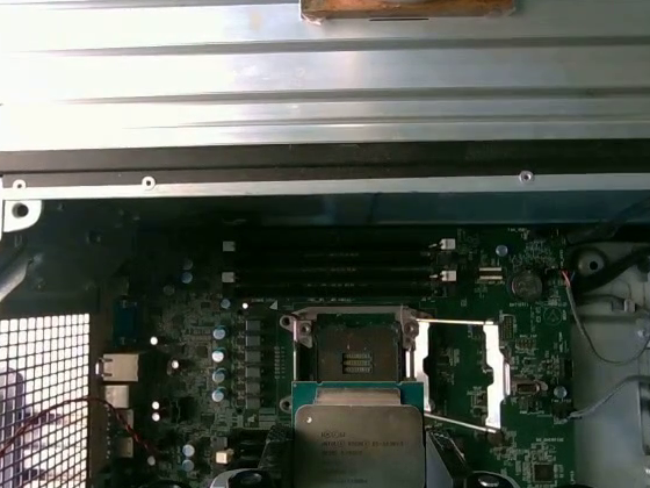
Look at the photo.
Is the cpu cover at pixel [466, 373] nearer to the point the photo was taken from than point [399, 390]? no
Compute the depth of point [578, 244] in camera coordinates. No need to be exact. around 32 cm
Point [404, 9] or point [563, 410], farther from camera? point [404, 9]
